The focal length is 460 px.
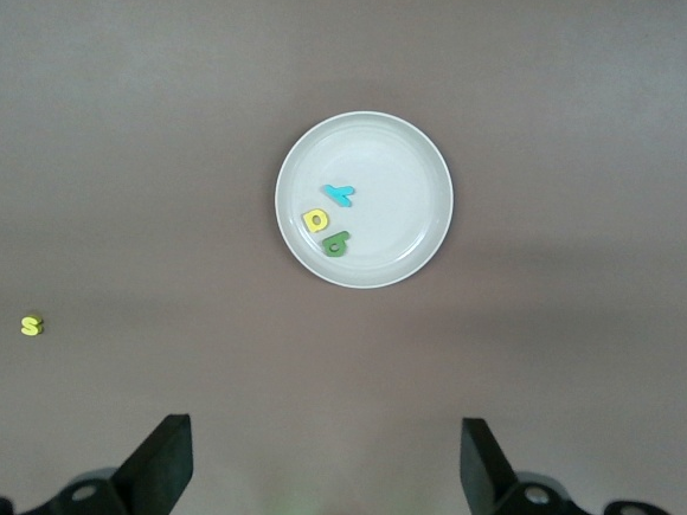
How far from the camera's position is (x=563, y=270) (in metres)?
0.55

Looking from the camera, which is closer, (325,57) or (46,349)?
(325,57)

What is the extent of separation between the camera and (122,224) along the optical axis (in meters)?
0.55

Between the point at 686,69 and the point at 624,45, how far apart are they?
7.6cm

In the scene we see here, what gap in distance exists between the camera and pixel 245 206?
54.0 cm

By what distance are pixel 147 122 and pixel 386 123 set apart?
0.27 m

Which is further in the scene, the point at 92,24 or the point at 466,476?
the point at 92,24

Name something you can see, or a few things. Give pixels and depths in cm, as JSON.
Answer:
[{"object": "beige plate", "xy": [395, 178], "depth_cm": 52.2}]

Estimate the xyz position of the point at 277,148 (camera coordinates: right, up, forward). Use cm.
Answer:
(-7.4, 12.3, 52.2)

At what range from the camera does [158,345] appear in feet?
1.93

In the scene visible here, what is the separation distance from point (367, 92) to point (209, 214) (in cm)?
22.9

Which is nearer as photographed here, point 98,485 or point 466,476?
point 98,485

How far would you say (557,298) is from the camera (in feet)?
1.84

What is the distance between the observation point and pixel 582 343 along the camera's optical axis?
57.5 centimetres

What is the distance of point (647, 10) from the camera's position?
1.557 feet

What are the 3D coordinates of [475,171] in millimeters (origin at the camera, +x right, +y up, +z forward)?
(152, 99, 522)

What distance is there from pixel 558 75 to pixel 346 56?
0.23 metres

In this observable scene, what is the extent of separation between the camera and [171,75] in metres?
0.50
